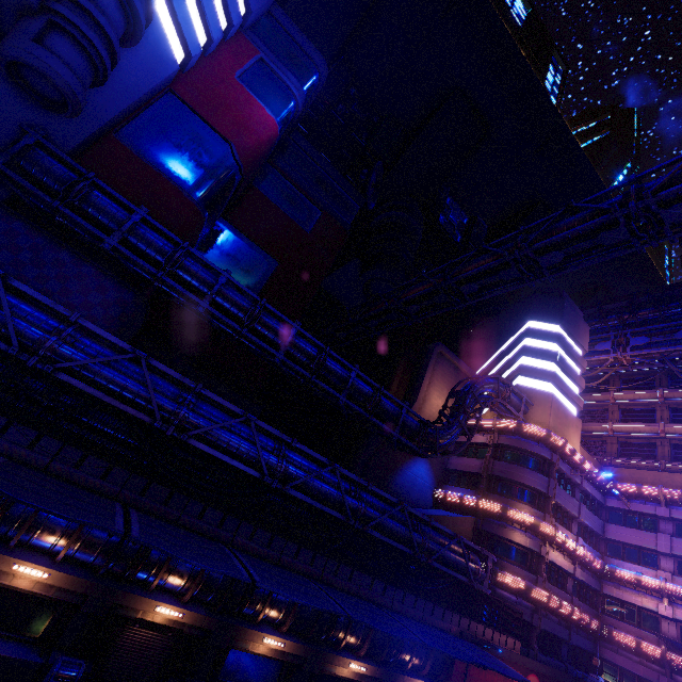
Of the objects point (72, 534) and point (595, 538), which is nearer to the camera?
point (72, 534)

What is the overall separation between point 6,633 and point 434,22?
70790 mm

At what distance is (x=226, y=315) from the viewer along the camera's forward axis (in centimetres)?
2069

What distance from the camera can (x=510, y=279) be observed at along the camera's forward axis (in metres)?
20.5

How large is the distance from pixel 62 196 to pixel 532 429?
1461 inches

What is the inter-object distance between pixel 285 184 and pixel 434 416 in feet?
93.9

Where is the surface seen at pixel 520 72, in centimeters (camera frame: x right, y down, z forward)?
(2847, -4249, 5406)

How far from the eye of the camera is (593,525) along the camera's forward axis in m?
32.3

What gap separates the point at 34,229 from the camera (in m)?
16.0

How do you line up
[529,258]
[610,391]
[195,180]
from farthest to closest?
[610,391], [195,180], [529,258]

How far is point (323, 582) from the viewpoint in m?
16.8

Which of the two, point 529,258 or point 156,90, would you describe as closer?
point 529,258

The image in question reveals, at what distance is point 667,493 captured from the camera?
30.9 meters

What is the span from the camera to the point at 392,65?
54.6 metres

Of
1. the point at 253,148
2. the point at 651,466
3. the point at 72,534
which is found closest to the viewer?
the point at 72,534

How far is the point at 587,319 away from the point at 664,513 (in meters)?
26.1

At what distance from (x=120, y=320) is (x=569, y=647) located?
135 ft

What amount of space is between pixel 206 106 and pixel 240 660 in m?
31.1

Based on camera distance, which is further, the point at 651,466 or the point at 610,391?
the point at 610,391

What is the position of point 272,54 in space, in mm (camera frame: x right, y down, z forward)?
(-5436, -22628, 26969)

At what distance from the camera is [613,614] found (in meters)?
30.0

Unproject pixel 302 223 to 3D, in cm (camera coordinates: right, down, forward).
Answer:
(-401, -1215, 3519)

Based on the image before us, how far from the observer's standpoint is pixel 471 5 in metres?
48.9
